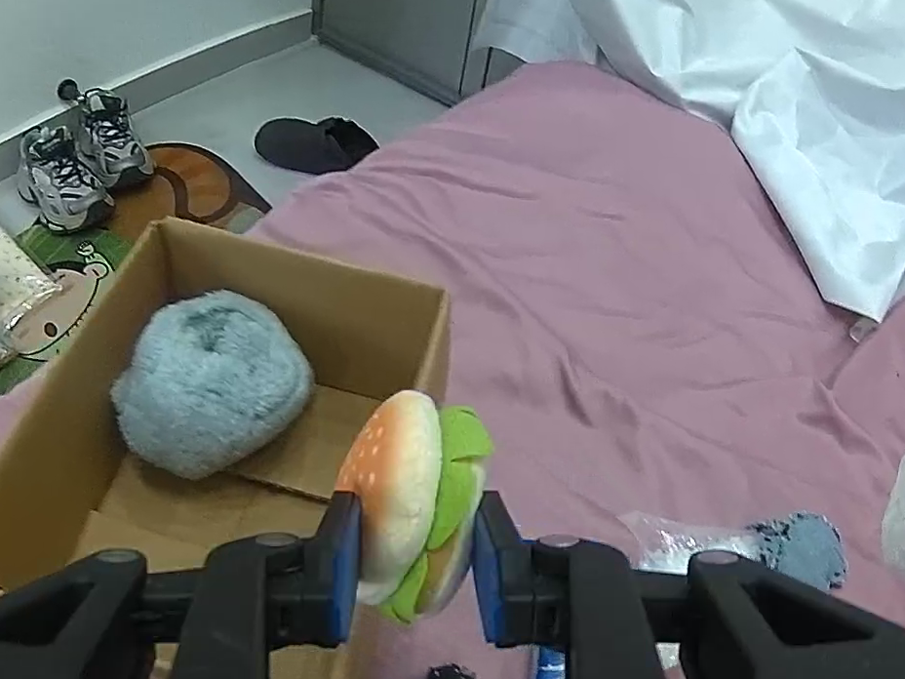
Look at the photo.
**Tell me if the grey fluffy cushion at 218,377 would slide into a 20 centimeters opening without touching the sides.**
Yes.

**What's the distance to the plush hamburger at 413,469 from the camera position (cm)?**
13.7 centimeters.

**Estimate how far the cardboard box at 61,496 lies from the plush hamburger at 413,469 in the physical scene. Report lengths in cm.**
23.1 centimeters.

